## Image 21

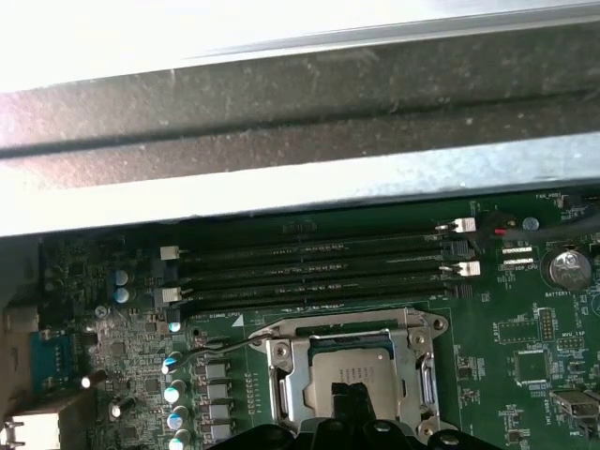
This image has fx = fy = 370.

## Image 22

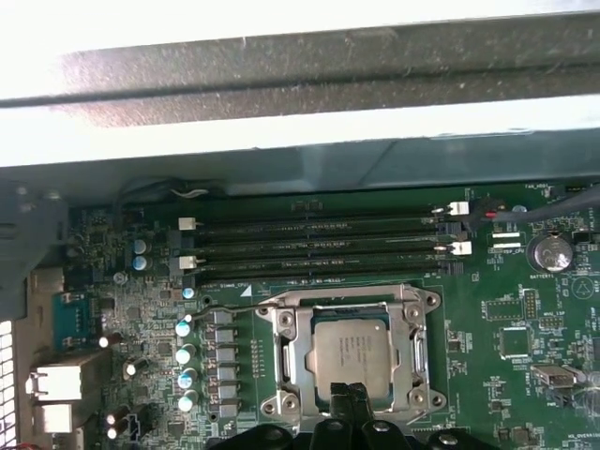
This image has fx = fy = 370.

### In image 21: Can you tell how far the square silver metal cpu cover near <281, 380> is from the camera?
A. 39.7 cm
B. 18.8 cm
B.

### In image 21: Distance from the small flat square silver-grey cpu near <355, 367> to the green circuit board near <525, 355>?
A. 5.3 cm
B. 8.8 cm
B.

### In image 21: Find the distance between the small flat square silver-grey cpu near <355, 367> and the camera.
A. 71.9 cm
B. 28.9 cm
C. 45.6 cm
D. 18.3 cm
D.

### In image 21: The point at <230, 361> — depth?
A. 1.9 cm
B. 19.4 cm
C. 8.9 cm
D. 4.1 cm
B.

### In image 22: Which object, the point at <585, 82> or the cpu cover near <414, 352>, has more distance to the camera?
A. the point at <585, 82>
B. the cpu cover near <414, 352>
B.

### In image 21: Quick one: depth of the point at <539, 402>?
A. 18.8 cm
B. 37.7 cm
A.

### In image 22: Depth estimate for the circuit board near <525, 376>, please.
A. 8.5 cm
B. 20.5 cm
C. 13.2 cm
B.

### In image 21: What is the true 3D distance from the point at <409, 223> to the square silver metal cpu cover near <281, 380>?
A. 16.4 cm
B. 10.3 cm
B.

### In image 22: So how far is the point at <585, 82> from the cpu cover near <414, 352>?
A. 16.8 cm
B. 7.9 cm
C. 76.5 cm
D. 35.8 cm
A.

